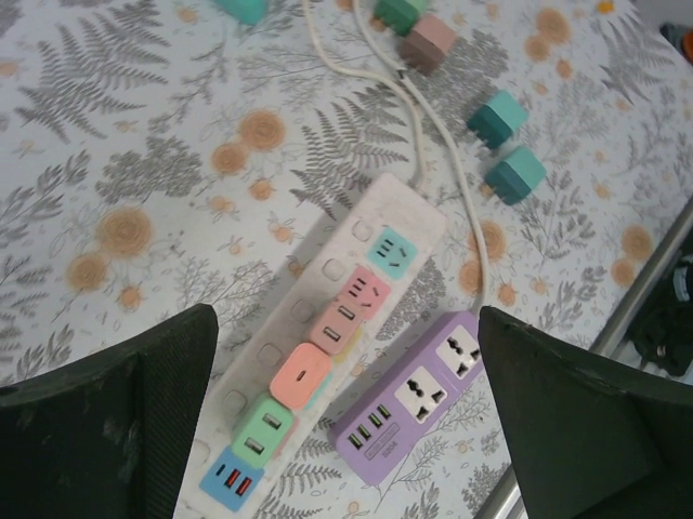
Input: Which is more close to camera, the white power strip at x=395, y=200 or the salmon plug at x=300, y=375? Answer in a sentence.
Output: Depth-wise, of the white power strip at x=395, y=200 and the salmon plug at x=300, y=375, the nearer is the salmon plug.
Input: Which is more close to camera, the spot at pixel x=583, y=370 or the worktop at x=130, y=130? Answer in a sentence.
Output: Depth-wise, of the spot at pixel x=583, y=370 and the worktop at x=130, y=130, the nearer is the spot at pixel x=583, y=370.
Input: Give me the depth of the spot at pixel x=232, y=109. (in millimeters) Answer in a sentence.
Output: Seen from the camera, the spot at pixel x=232, y=109 lies at a depth of 383 millimeters.
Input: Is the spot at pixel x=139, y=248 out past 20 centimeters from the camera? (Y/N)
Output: Y
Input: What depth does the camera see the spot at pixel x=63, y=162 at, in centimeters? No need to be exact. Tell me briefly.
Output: The spot at pixel x=63, y=162 sits 34 centimeters from the camera.
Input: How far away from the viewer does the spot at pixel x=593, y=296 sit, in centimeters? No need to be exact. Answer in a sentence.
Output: The spot at pixel x=593, y=296 is at a depth of 43 centimeters.
